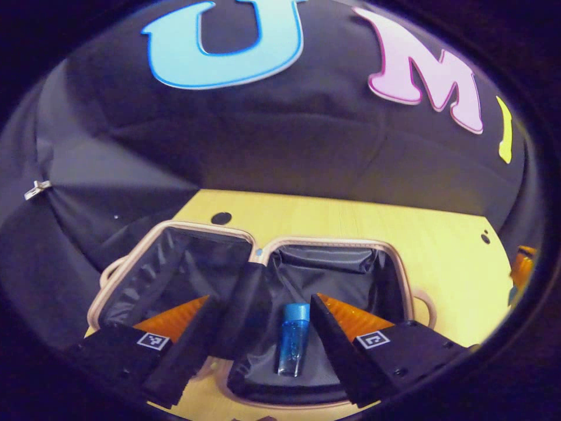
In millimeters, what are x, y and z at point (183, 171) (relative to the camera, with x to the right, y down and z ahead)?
(-280, -131, 483)

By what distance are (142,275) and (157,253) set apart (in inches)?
2.40

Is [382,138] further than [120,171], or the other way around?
[120,171]

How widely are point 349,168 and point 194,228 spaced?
1.231 feet

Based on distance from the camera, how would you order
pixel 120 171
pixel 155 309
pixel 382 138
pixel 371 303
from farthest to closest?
pixel 120 171 > pixel 382 138 > pixel 371 303 > pixel 155 309

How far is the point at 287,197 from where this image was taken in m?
0.545

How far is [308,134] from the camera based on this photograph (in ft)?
1.131

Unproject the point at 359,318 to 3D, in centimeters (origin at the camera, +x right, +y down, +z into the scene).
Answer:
(5.6, 8.2, 10.0)

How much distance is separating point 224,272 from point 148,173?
0.431m

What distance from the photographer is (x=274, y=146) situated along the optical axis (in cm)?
38.3

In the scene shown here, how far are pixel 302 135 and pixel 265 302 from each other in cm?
34.7

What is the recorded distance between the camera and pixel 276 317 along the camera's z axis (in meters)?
0.236

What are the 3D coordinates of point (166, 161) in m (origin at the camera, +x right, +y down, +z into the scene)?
(-0.316, -0.159, 0.439)

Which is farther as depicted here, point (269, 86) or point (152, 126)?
point (152, 126)

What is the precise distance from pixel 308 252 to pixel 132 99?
52.8cm

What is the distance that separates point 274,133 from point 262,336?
0.403 metres

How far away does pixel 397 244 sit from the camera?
0.388m

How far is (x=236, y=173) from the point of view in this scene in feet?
1.570

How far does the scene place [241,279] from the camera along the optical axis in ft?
0.800

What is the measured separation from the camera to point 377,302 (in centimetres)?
25.3

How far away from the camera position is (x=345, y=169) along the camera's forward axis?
414 mm

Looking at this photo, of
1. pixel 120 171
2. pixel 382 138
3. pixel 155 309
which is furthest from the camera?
pixel 120 171
